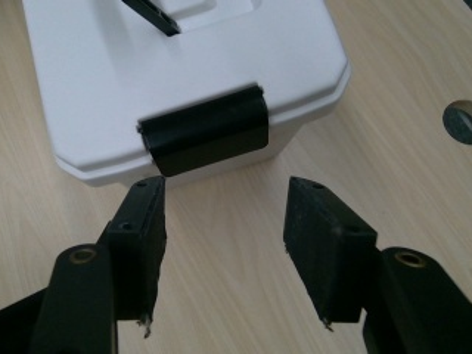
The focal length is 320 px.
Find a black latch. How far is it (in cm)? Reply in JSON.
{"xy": [195, 136], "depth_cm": 17.3}
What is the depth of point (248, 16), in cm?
18.9
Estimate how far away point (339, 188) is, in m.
0.310
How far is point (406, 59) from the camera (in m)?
0.342
